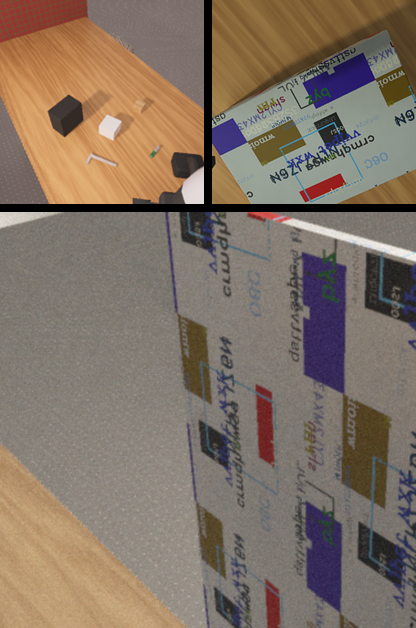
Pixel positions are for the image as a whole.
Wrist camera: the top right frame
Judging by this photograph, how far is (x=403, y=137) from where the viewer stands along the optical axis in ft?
0.506

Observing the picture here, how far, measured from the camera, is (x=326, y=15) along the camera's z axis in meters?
0.184

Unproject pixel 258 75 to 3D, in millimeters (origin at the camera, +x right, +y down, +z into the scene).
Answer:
(-46, -22, 197)

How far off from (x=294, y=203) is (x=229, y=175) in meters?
0.081

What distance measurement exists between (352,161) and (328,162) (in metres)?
0.016

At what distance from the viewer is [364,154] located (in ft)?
0.519

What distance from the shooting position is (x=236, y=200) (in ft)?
0.736

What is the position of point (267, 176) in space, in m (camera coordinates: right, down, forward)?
(-0.032, 0.052, 0.166)

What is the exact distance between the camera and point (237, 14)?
0.188 metres

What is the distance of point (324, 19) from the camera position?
0.606ft

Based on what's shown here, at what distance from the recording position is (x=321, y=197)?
0.167 metres

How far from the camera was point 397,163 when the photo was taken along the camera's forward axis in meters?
0.158

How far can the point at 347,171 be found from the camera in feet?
0.530

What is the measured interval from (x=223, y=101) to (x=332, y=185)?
11.4cm

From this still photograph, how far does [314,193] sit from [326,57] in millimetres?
105

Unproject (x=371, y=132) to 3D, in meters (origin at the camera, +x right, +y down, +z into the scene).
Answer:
(0.038, 0.020, 0.155)
